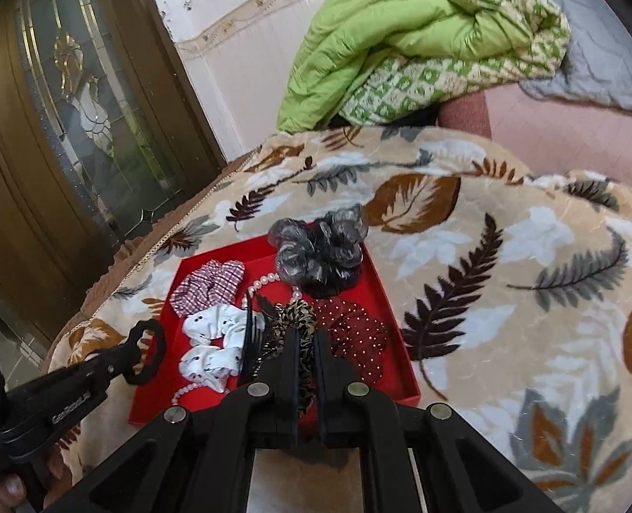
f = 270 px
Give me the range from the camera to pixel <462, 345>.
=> Around 19.1 centimeters.
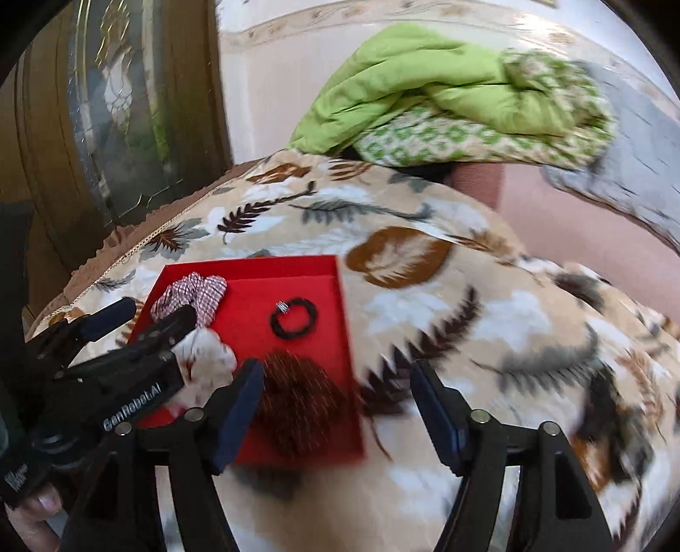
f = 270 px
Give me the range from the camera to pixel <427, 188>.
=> Around 43.6 centimeters.
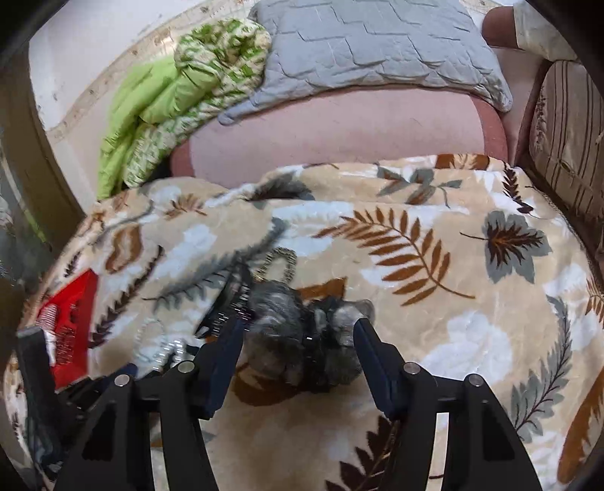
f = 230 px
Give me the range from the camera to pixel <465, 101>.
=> Around 29.5 centimeters.
